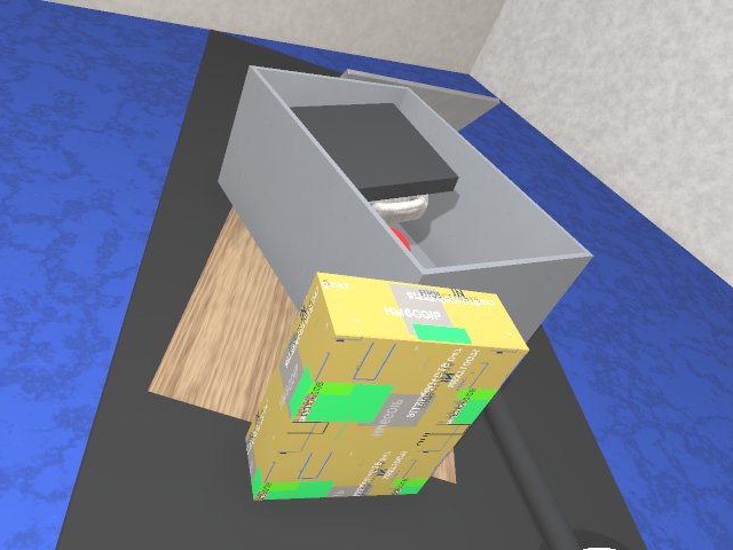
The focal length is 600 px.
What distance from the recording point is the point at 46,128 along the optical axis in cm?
217.3

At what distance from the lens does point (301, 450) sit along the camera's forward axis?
45.2 cm

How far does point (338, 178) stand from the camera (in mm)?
599

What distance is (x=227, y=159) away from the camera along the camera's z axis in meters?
0.791

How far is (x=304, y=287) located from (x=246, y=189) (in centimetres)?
17.1

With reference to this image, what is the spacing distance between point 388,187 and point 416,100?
240 mm

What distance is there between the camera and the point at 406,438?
47.9 cm

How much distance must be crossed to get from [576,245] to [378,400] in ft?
1.178

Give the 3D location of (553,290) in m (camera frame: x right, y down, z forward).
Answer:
(0.211, 0.017, 0.685)

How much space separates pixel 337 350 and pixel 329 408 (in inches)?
2.47

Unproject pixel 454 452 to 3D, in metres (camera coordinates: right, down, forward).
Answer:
(0.088, 0.178, 0.609)

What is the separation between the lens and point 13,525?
1148 mm

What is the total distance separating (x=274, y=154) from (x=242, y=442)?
33.5 cm

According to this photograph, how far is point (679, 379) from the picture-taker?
251.1 cm

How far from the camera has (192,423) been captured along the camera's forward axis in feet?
1.697

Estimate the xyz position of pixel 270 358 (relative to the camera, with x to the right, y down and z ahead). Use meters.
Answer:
(-0.098, 0.085, 0.609)

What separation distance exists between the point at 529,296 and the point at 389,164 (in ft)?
0.723

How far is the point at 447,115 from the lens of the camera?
103.5 centimetres
